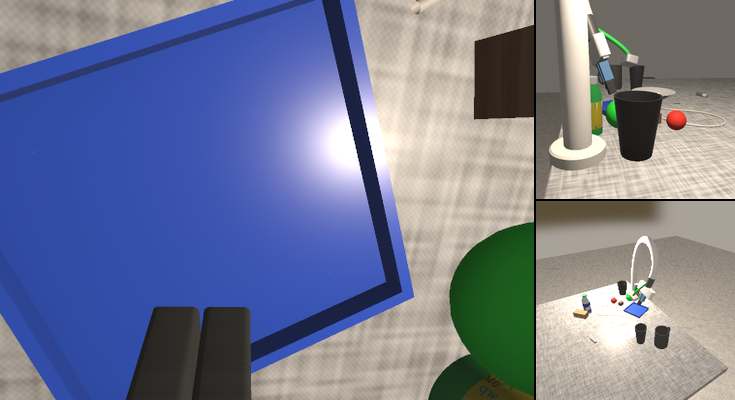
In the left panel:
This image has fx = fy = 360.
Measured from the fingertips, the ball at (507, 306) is 10 centimeters away.
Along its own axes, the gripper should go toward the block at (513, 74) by 10 centimeters to the right and 5 centimeters up.
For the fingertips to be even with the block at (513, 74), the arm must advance 8 centimeters.
